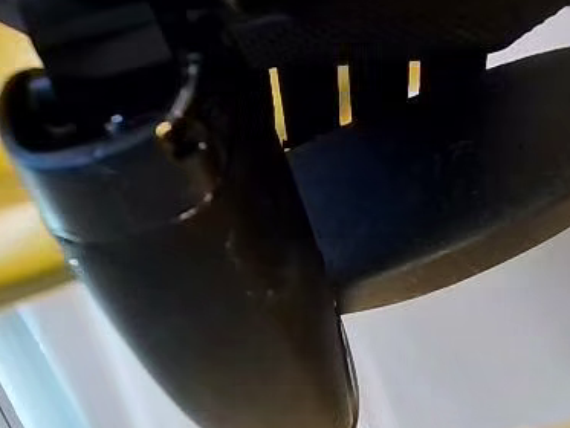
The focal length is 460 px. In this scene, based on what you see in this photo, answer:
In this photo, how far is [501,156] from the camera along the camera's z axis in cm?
8.4

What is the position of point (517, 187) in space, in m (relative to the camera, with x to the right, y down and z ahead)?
(0.043, -0.005, 0.082)

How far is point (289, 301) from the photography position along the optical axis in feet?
0.224

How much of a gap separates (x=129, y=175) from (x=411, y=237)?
0.051m

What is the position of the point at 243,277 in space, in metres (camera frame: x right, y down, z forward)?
(-0.005, 0.009, 0.063)

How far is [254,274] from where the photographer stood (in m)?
0.064

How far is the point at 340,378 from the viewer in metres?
0.083

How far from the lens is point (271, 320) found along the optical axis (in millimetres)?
68

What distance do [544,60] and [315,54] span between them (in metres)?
0.053

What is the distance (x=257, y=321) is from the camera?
6.8cm

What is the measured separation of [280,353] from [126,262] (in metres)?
0.027

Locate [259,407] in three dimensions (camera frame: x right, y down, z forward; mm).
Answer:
(-4, 34, 80)

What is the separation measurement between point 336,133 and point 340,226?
0.021 meters

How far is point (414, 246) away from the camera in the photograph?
8.3 cm

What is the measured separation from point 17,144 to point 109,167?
0.040ft

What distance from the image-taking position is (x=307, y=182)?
9.2cm

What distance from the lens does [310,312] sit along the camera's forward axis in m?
0.072
